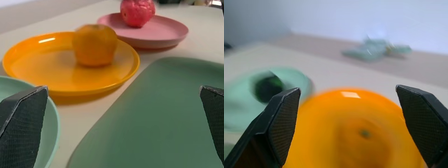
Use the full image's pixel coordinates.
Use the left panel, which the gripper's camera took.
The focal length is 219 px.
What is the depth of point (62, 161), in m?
0.181
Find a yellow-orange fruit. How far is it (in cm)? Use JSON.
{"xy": [95, 44], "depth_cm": 30.9}
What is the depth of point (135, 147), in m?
0.198
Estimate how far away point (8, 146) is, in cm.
6.3
